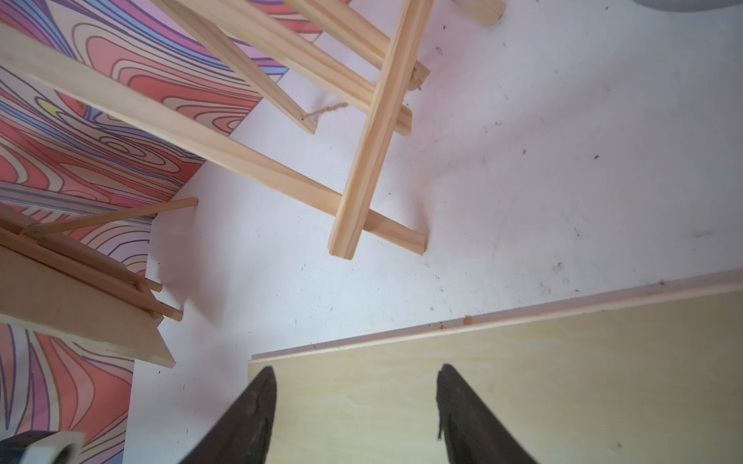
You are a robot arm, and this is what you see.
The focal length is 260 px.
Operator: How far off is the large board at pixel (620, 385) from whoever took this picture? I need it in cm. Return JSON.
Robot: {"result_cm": 13.3}
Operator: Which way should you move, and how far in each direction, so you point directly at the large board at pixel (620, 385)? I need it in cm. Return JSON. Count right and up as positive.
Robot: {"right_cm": 13.3, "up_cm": -3.7}
